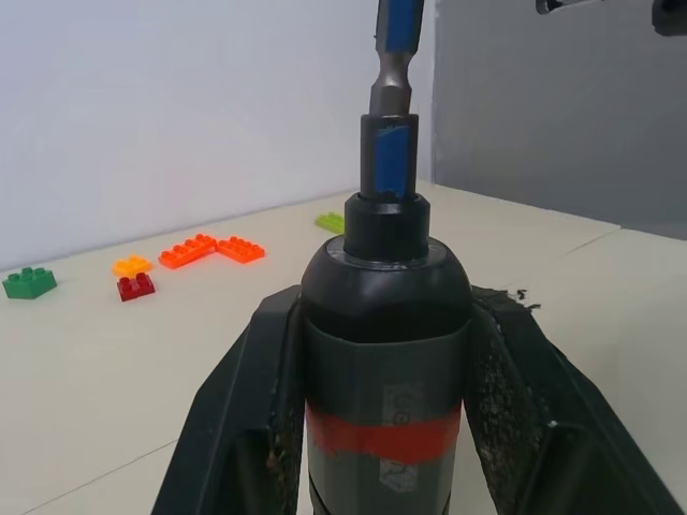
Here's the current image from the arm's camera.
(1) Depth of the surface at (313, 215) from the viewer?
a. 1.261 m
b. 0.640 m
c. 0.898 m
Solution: b
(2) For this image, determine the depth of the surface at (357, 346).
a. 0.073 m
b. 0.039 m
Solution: a
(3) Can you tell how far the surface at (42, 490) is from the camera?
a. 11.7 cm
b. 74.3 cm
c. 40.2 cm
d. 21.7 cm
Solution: d
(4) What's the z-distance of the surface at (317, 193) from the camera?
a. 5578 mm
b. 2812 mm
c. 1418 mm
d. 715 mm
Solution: d
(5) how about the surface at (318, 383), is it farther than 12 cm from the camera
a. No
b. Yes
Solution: a
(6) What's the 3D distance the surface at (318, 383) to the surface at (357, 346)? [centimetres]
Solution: 1.4 cm
